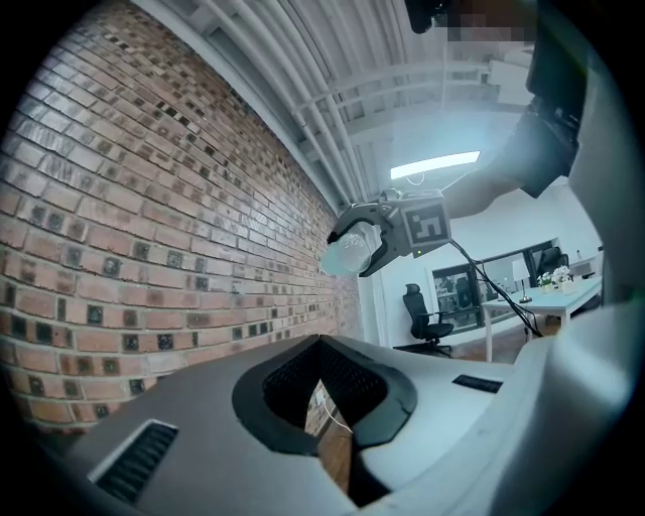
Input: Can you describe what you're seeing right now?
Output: A fisheye view of an indoor space with a brick wall on the left, a white ceiling with exposed pipes, a gripper holding a pale translucent object, and an office area in the background.
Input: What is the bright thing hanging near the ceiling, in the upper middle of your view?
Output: It is a long, lit ceiling light.
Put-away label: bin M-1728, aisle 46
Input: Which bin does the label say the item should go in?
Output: Bin M-1728
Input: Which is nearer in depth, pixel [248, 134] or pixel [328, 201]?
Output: pixel [248, 134]
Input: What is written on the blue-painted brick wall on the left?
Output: The brick wall isn't painted blue; it is reddish-brown with some dark bricks, and no writing is visible on it.
